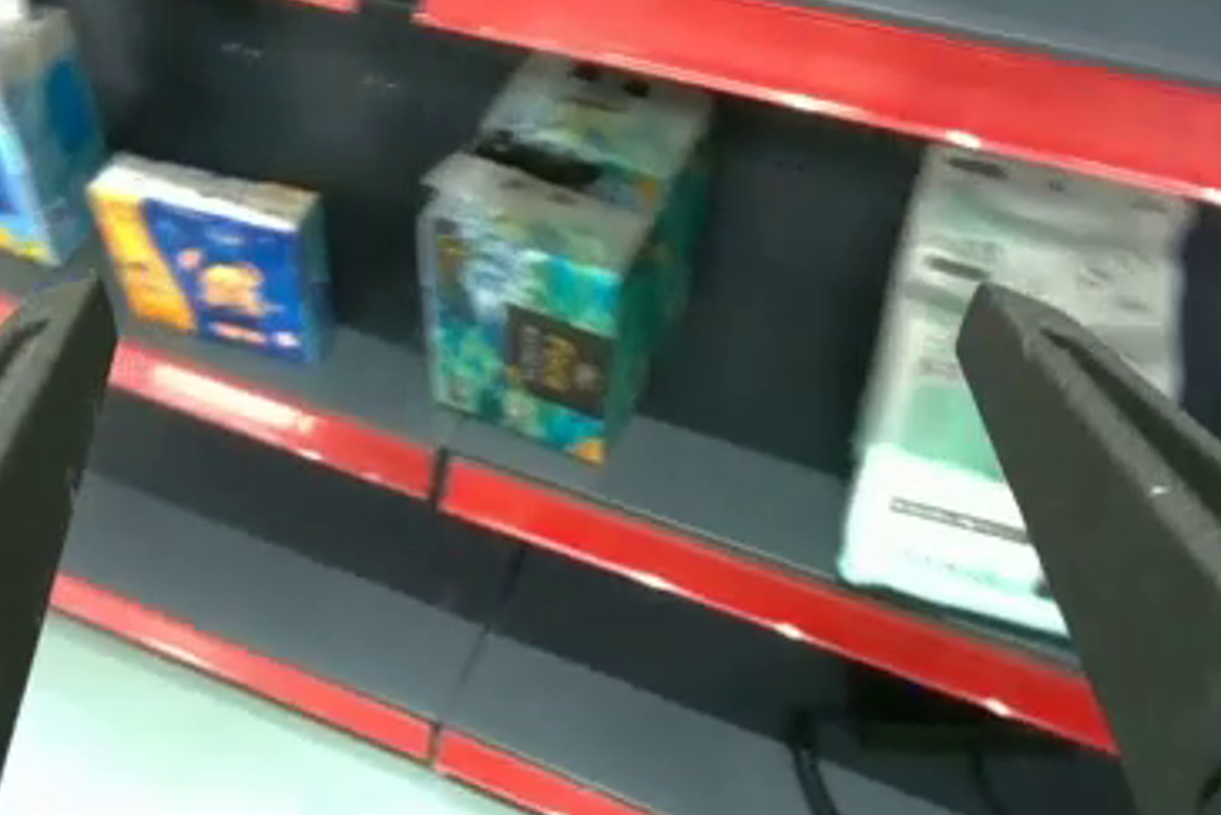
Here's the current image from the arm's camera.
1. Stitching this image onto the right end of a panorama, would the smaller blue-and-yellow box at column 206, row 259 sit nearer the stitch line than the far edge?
yes
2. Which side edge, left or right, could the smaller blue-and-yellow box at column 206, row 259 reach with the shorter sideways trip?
left
